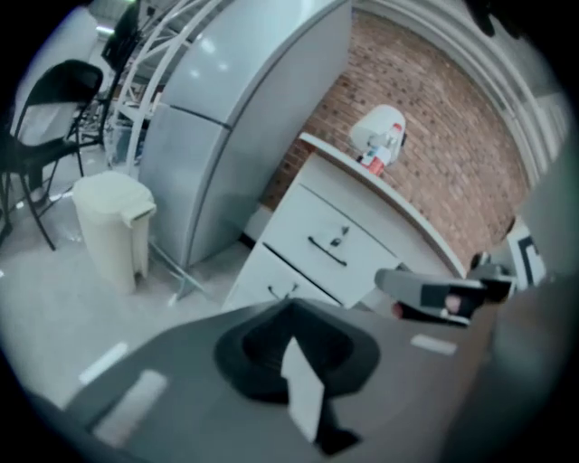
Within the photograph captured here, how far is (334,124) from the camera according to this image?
27.17 inches

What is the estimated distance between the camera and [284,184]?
87.8 centimetres

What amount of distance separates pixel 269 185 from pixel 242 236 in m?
0.43

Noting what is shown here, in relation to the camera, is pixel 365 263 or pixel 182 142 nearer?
pixel 365 263

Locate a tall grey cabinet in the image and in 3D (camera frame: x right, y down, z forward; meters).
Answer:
(227, 118), at (-0.166, -0.301, 0.284)

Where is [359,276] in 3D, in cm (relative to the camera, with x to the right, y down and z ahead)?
(16.8, 10.8, 30.1)

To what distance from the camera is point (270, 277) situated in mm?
364

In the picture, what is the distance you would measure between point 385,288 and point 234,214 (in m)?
0.73

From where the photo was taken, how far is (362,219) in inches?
10.85

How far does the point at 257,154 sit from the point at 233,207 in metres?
0.28

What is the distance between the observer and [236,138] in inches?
14.54

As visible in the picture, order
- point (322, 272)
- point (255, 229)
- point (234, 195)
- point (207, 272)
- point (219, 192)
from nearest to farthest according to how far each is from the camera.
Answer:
point (322, 272), point (219, 192), point (234, 195), point (207, 272), point (255, 229)

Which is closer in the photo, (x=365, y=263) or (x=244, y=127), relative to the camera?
(x=365, y=263)

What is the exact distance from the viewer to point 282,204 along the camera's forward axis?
0.33 metres

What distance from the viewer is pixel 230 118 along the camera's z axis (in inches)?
11.35

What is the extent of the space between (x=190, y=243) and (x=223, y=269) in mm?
294

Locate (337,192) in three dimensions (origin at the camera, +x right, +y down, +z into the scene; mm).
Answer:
(104, -86, 281)

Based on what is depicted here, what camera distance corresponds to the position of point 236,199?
63.1 cm
